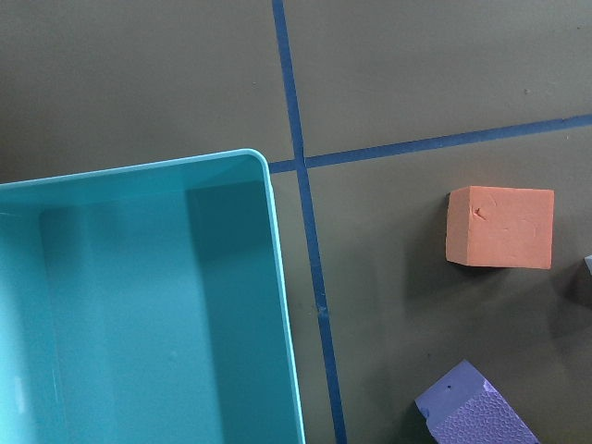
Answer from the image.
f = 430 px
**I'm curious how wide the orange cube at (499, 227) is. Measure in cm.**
8.1

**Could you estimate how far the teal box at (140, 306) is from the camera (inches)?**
15.6

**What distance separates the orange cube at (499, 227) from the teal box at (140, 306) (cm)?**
31.5

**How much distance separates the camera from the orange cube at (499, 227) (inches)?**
12.8

